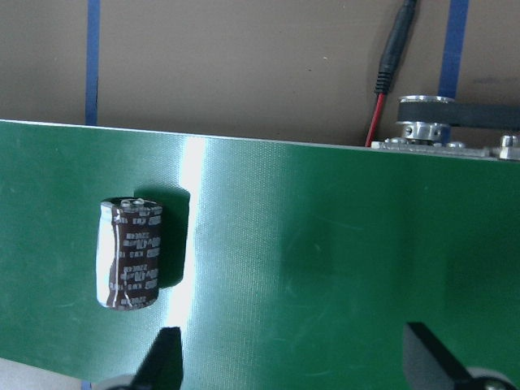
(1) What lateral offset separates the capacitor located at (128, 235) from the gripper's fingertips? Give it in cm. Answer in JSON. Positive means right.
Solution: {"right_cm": -7.7}
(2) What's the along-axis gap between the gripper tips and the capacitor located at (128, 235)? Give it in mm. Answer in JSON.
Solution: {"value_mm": 27}
